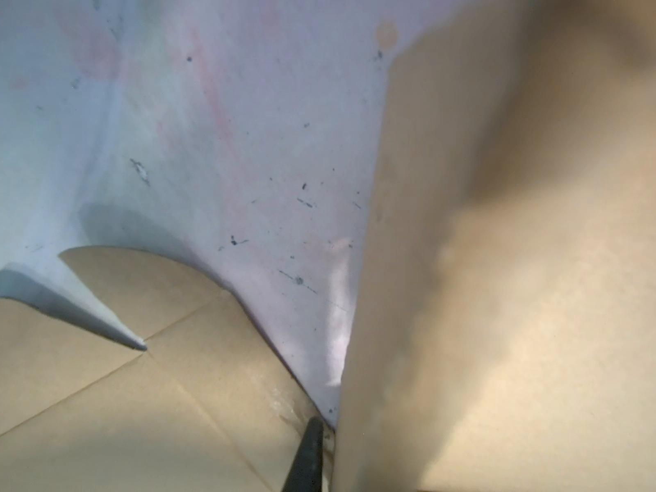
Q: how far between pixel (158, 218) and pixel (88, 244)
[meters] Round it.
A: 0.03
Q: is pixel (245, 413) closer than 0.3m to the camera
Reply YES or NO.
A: YES
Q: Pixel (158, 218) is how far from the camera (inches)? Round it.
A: 4
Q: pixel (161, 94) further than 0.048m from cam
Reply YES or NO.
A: YES
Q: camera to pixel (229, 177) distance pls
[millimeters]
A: 93
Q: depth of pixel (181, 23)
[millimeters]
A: 83
